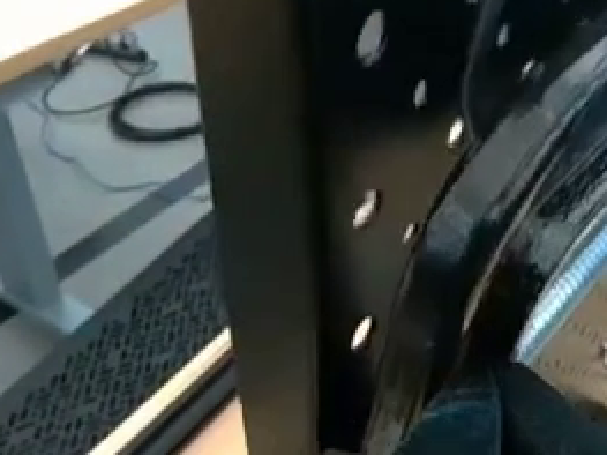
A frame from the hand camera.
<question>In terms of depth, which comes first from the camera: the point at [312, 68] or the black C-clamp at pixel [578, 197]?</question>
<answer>point at [312, 68]</answer>
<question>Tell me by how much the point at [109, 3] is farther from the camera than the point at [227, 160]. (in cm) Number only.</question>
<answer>81.1</answer>
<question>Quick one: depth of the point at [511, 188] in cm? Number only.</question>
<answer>10.1</answer>
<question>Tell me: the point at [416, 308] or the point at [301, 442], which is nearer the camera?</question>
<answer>point at [416, 308]</answer>
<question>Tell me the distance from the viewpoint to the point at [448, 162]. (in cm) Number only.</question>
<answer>12.3</answer>
